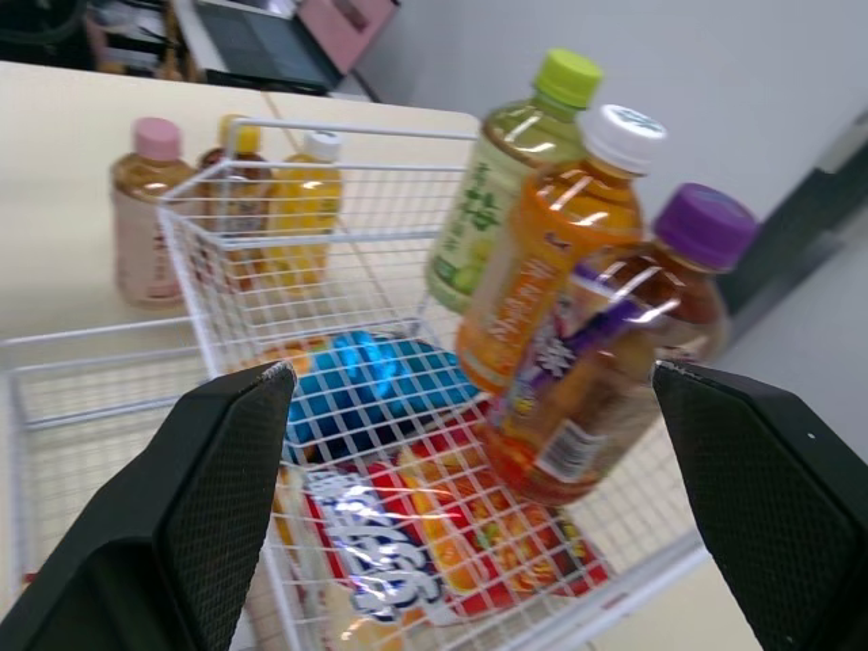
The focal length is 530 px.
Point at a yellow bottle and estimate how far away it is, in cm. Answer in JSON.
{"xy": [305, 206], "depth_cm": 45.0}
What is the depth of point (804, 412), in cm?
7.3
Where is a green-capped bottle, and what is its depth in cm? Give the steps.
Location: (529, 134)
Edge pixels: (426, 277), (592, 62)
Span in the image = √((592 − 426)² + (277 − 62)²) = 272 px
Actual span ≈ 16.1 cm
Depth = focal length × actual span / span in the image = 530 × 16.1 / 272 = 31.4 cm
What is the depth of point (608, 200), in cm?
24.6
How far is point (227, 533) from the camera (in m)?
0.070
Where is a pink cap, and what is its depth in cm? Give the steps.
Location: (155, 134)
Edge pixels: (133, 139), (179, 139)
Span in the image = 179 − 133 = 46 px
Actual span ≈ 3.1 cm
Depth = focal length × actual span / span in the image = 530 × 3.1 / 46 = 35.7 cm
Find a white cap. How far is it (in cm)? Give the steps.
Location: (621, 136)
Edge pixels: (592, 120), (654, 154)
Span in the image = √((654 − 592)² + (154 − 120)²) = 71 px
Actual span ≈ 3.1 cm
Depth = focal length × actual span / span in the image = 530 × 3.1 / 71 = 23.1 cm
